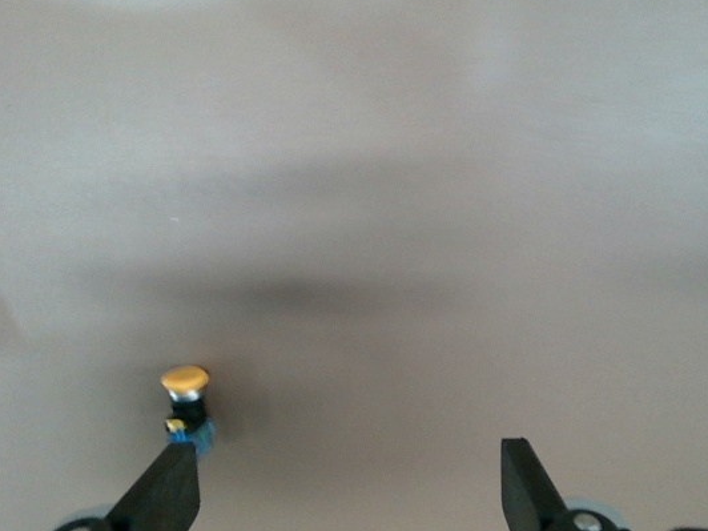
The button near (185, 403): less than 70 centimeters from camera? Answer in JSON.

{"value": true}

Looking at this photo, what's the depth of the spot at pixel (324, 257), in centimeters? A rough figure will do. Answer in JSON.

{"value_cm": 45}

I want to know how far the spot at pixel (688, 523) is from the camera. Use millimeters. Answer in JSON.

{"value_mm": 423}

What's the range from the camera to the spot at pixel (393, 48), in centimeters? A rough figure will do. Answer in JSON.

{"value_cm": 40}

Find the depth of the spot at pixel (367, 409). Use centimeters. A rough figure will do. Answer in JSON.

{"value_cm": 48}

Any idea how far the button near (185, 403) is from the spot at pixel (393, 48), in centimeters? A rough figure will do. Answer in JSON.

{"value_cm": 36}

